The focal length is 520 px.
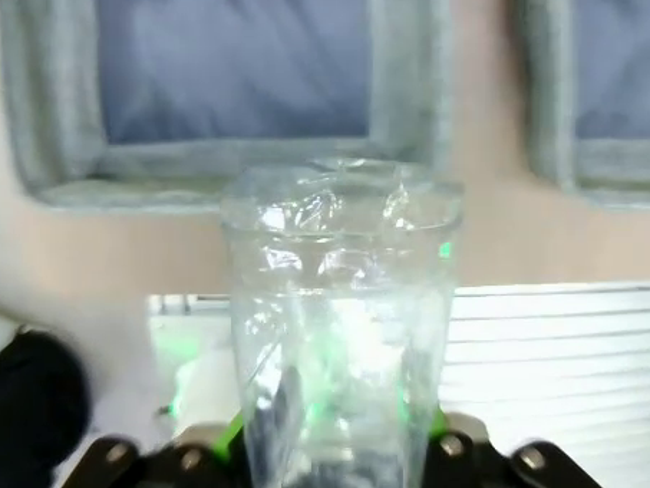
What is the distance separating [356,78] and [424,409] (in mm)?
282

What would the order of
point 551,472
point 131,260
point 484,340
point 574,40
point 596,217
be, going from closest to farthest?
point 551,472 → point 574,40 → point 596,217 → point 131,260 → point 484,340

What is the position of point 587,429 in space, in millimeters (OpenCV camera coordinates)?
(356, 250, 613)

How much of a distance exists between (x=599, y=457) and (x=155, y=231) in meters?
0.652

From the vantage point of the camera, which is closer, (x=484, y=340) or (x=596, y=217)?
(x=596, y=217)

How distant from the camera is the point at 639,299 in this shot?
1.809ft

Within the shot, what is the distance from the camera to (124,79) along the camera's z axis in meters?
0.363

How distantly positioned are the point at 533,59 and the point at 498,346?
1.190 ft

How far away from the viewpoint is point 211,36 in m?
0.347

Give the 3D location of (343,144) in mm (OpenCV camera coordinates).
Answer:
(13, -71, 365)

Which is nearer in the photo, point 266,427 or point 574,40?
point 266,427

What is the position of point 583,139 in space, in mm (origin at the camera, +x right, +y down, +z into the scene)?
(193, -78, 351)

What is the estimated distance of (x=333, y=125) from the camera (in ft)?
1.192

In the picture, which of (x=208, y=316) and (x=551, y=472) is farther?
(x=208, y=316)

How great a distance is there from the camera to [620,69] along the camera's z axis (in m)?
0.330

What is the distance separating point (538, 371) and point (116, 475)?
0.589 m

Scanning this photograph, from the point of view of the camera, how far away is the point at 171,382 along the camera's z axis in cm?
61.8

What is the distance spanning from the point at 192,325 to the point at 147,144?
284 millimetres

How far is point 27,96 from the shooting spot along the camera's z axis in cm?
31.8

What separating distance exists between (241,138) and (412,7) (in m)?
0.153

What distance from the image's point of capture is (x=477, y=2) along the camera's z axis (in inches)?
12.99

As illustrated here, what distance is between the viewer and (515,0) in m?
0.325

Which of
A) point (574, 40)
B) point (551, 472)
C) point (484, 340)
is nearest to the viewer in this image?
point (551, 472)
